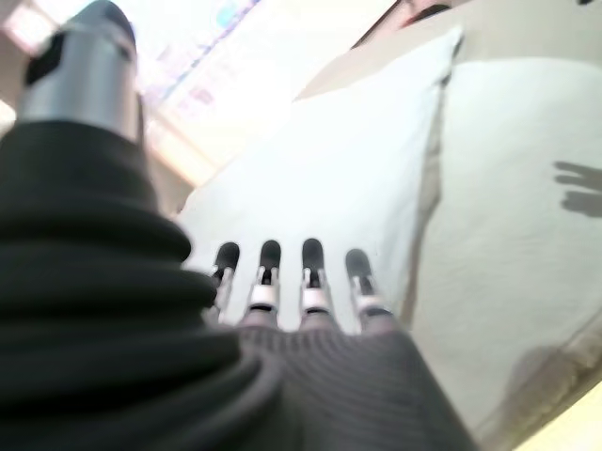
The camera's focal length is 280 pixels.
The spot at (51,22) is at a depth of 257 centimetres.
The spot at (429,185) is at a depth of 46 centimetres.
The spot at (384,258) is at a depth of 42 centimetres.
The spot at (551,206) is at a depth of 38 centimetres.
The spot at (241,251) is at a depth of 66 centimetres.
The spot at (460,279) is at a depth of 41 centimetres.
